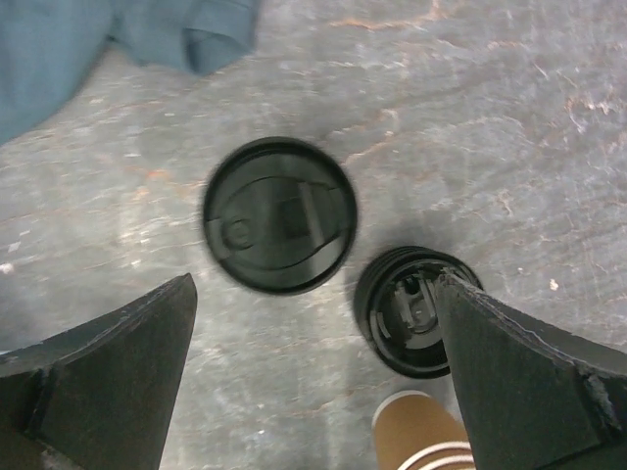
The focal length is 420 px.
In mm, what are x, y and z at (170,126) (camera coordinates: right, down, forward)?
(-103, -78, 308)

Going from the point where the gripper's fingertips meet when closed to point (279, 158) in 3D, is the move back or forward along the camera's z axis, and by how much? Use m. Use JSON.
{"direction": "forward", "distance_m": 0.068}

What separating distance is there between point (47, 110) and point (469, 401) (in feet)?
1.030

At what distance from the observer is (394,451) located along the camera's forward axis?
0.956ft

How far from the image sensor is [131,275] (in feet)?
1.063

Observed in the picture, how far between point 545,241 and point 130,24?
1.152 ft

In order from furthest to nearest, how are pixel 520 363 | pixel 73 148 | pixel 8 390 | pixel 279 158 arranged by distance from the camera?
1. pixel 73 148
2. pixel 279 158
3. pixel 520 363
4. pixel 8 390

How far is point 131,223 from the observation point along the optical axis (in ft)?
1.041

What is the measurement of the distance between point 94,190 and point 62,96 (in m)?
0.067

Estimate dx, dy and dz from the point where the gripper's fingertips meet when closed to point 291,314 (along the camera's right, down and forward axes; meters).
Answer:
(-0.018, 0.047, 0.191)

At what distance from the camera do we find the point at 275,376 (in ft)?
1.141

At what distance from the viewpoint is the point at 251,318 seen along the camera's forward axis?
33.8 centimetres

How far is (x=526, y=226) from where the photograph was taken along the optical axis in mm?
345

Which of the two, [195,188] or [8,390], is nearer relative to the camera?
[8,390]

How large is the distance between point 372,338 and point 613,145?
256 millimetres

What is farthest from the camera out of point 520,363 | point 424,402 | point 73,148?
point 424,402

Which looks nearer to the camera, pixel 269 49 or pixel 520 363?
pixel 520 363

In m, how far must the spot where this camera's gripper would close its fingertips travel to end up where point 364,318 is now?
0.152

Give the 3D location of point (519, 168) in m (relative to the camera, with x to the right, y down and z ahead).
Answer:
(0.165, -0.053, 0.336)

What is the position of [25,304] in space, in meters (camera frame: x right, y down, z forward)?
(-0.217, 0.052, 0.321)

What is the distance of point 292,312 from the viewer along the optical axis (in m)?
0.340

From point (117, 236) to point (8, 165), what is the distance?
0.088 m

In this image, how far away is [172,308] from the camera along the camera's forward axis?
0.417ft

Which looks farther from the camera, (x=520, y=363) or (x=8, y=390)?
(x=520, y=363)

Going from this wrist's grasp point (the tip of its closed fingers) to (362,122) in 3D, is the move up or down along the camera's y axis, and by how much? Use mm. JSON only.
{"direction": "up", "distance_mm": 102}

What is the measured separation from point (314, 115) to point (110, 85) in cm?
14.6

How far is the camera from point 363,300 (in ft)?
0.972
